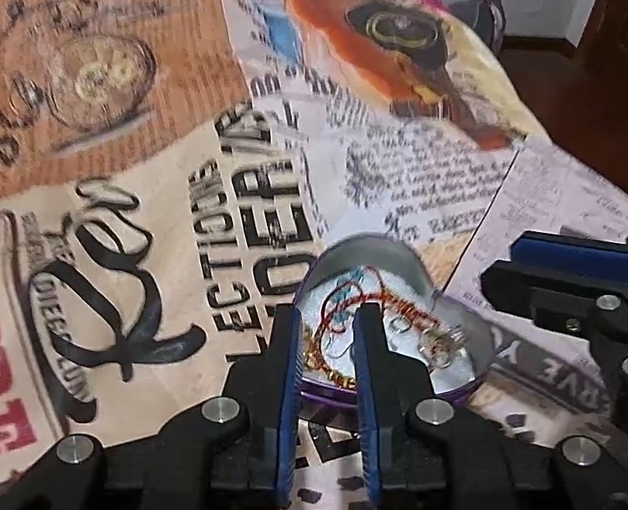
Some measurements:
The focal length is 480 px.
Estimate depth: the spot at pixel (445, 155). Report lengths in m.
0.339 m

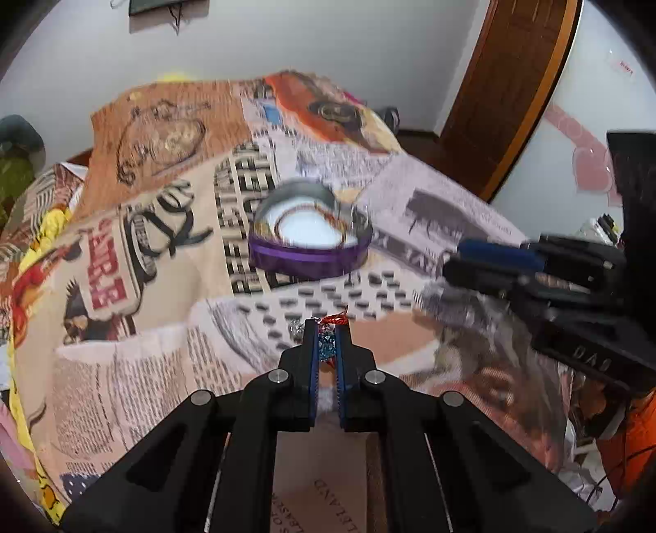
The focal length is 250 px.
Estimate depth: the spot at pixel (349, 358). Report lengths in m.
0.088 m

